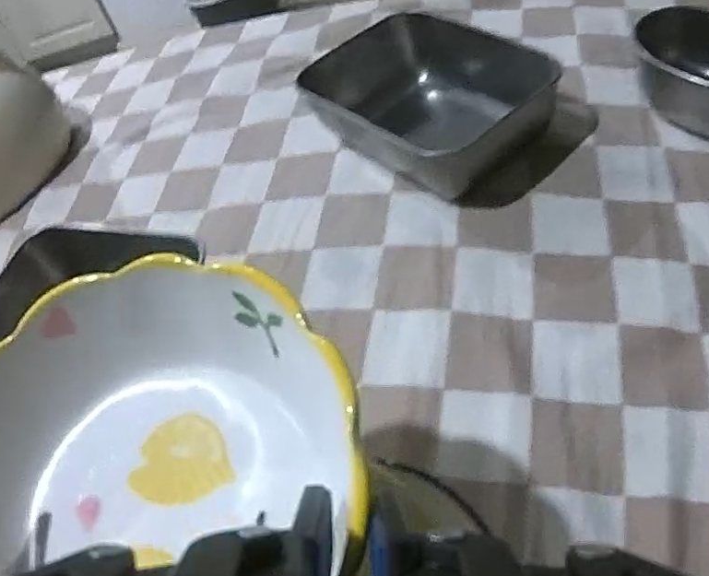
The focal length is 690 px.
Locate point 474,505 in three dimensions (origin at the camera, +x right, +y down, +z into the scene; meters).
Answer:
(0.047, 0.084, 0.253)

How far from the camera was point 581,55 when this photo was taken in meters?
0.417

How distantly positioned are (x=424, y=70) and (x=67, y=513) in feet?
1.157

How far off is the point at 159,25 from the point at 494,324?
224.2cm

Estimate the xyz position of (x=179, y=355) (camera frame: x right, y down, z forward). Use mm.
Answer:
(-52, 20, 198)

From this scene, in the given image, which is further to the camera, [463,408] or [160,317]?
[463,408]

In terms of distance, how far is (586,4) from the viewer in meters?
0.455

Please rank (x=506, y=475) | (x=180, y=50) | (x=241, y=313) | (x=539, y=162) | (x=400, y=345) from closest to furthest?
(x=241, y=313), (x=506, y=475), (x=400, y=345), (x=539, y=162), (x=180, y=50)

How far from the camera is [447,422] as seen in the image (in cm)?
28.0

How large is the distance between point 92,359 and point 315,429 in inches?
3.08

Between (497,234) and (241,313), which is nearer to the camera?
(241,313)

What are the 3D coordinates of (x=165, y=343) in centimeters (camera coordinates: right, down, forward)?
(-5.6, 1.6, 19.7)

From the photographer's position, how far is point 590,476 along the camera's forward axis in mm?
249

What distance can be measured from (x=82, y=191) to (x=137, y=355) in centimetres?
30.9

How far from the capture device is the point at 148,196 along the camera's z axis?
43.6cm

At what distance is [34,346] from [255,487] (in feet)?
0.274

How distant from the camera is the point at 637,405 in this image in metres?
0.263

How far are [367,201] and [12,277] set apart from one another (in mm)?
208

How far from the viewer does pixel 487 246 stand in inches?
13.28

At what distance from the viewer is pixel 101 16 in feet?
7.246

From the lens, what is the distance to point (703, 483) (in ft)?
0.767

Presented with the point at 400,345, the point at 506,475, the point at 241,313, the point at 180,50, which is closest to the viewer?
the point at 241,313

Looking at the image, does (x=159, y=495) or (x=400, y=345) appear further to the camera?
(x=400, y=345)
